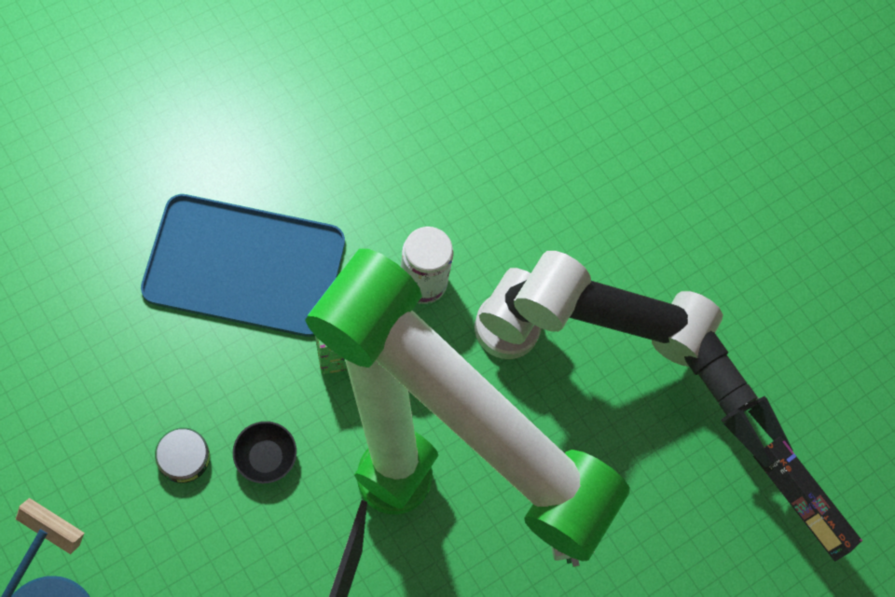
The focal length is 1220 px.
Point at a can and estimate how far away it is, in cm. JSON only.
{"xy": [182, 455], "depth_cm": 195.3}
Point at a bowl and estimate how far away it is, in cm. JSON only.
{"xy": [264, 451], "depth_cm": 199.7}
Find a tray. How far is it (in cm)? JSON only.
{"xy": [240, 263], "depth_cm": 211.6}
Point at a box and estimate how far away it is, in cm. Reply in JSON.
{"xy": [809, 500], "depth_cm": 189.9}
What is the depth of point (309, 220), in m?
2.144
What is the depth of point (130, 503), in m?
1.953
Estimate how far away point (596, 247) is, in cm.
218.6
